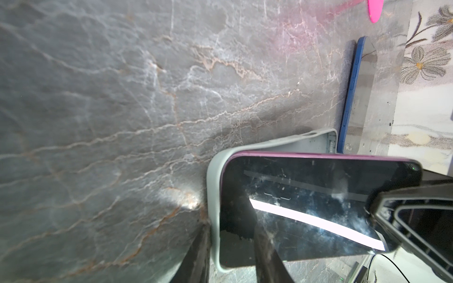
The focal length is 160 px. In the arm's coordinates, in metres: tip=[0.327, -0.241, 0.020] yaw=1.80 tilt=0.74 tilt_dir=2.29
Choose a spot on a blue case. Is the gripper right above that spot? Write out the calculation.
Blue case: at (357, 57)
Going straight down, the gripper lands at: (230, 231)
Error right in the image ~ 0.208 m
Error up in the image ~ 0.133 m
Image right, in the arm's axes = (cos(yaw), sin(yaw)) = (cos(1.80), sin(1.80)) = (-0.227, 0.974)
Image up, in the arm's axes = (-sin(yaw), cos(yaw)) = (-0.974, -0.227)
Move = error right * image right + error up * image up = 0.208 * (-0.227, 0.974) + 0.133 * (-0.974, -0.227) = (-0.177, 0.172) m
New position = tip + move = (0.327, -0.241) + (-0.177, 0.172) = (0.150, -0.069) m
Distance to move = sqrt((-0.177)**2 + 0.172**2) = 0.247 m
Lined up (within 0.02 m)? 0.247 >= 0.02, so no
